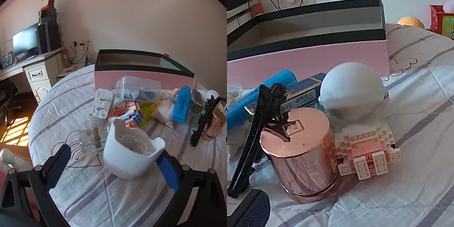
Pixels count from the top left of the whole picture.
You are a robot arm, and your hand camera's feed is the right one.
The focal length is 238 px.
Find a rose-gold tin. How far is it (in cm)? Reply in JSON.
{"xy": [302, 154], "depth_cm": 13.3}
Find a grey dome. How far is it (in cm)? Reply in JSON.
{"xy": [352, 90], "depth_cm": 16.1}
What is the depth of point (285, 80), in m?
0.201
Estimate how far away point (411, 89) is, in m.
0.250
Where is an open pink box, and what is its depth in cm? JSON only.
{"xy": [302, 46], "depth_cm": 26.2}
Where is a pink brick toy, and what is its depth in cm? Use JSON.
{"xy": [368, 149], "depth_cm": 15.7}
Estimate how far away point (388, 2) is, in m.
1.299
